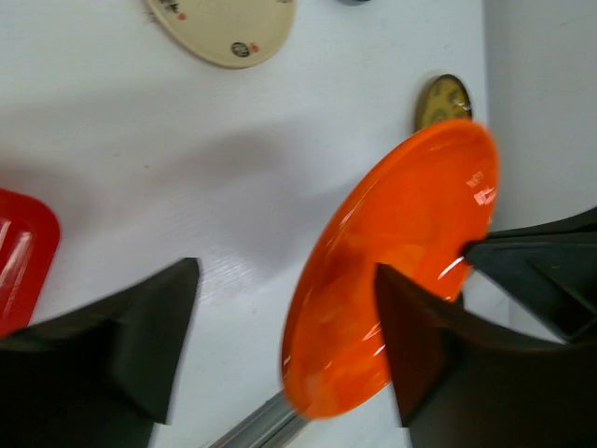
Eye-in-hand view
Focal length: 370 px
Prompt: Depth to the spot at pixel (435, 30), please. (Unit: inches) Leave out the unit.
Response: 20.6

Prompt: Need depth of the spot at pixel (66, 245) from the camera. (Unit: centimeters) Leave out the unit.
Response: 26.4

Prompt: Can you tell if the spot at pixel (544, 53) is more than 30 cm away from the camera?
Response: yep

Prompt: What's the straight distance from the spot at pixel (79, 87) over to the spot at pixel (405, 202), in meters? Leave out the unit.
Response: 0.239

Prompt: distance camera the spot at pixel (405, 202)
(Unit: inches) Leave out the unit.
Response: 6.9

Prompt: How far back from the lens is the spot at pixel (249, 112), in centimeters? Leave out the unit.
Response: 34.7

